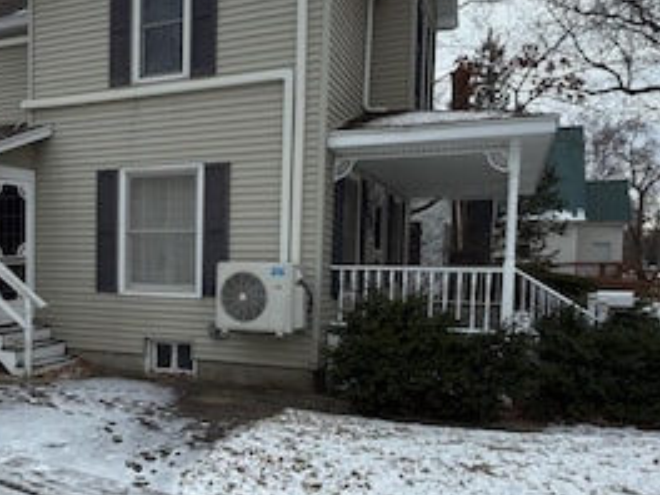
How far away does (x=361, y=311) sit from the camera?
7712mm

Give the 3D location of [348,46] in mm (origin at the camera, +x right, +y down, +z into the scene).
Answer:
(136, -2640, 9255)

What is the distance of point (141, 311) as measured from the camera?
856 cm

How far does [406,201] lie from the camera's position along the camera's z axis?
1350 cm

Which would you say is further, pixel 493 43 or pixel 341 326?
pixel 493 43

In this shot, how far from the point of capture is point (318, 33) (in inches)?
321

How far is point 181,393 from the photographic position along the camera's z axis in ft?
25.4

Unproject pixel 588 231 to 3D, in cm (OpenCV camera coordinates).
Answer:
(1149, -58, 3394)

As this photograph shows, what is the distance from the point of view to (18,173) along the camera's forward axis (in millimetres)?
8613

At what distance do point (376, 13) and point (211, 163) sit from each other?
13.4 feet

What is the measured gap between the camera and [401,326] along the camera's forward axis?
294 inches

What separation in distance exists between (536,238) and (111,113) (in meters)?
14.3

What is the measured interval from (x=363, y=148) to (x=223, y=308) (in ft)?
8.30

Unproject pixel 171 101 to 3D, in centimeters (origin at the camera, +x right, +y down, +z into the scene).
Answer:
(-213, -190, 857)

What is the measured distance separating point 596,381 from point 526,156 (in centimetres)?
301

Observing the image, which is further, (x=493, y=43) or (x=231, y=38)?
(x=493, y=43)

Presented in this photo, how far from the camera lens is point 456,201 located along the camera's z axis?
15.1m

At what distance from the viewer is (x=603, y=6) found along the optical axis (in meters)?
18.0

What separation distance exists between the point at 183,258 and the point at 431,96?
6460mm

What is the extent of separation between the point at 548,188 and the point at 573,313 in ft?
41.3
